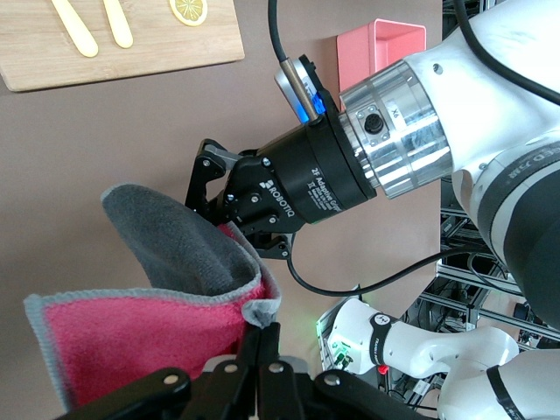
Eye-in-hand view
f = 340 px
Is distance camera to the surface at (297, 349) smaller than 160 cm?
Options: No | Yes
Yes
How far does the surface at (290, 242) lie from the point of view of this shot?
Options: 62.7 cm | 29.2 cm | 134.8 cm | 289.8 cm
29.2 cm
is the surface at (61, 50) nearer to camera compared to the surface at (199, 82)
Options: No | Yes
Yes
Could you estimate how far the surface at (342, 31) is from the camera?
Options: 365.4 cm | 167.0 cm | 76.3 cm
76.3 cm
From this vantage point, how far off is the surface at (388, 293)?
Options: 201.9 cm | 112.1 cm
112.1 cm
